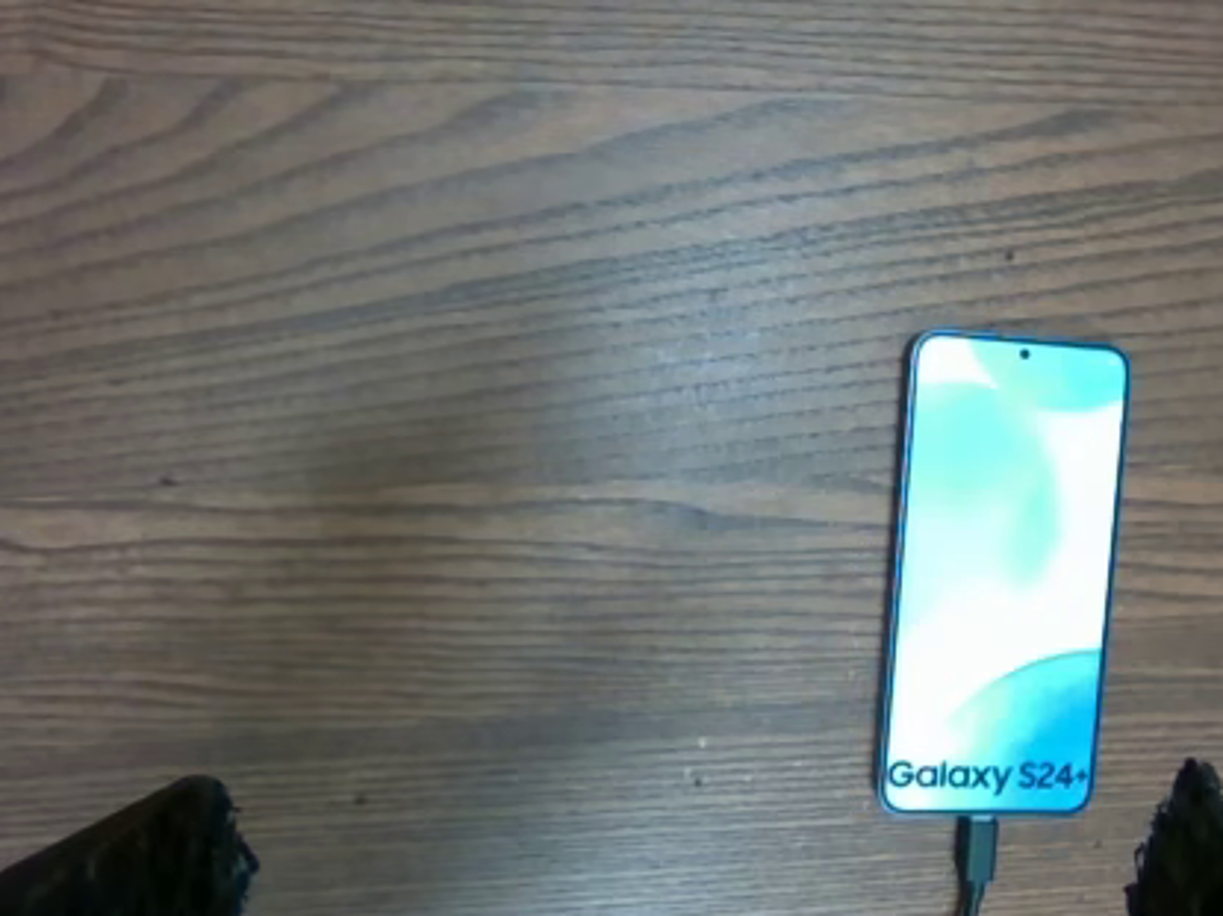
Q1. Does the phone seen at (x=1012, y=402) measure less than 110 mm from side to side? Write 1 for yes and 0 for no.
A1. 1

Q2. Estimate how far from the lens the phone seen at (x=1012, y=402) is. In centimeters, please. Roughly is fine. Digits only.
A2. 31

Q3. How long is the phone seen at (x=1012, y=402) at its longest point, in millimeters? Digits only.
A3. 156

